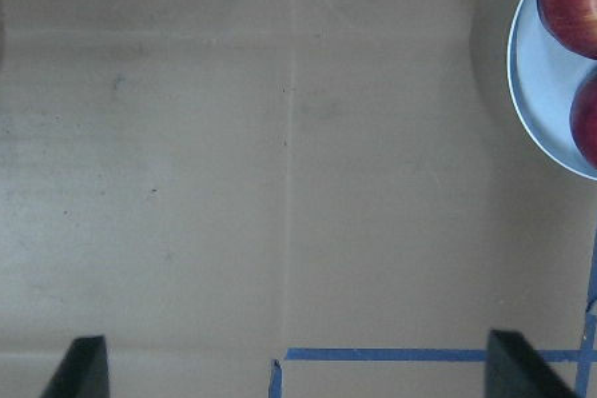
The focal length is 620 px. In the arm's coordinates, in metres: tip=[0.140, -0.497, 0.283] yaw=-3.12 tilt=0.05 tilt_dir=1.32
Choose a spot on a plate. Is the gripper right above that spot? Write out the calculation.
Plate: pixel (545, 74)
Where the gripper would land: (270, 152)
Gap right in the picture ≈ 0.185 m
Gap up in the picture ≈ 0.054 m
Picture right, in the arm's axes = (cos(yaw), sin(yaw)) = (cos(-3.12), sin(-3.12)) = (-1.000, -0.022)
Picture up, in the arm's axes = (-sin(yaw), cos(yaw)) = (0.022, -1.000)
Move = gap right * picture right + gap up * picture up = 0.185 * (-1.000, -0.022) + 0.054 * (0.022, -1.000) = (-0.184, -0.058) m
Goal = tip + move = (0.140, -0.497) + (-0.184, -0.058) = (-0.044, -0.555) m
Length of the move = sqrt((-0.184)^2 + (-0.058)^2) = 0.193 m
Lined up (within 0.02 m)? 0.193 >= 0.02, so no
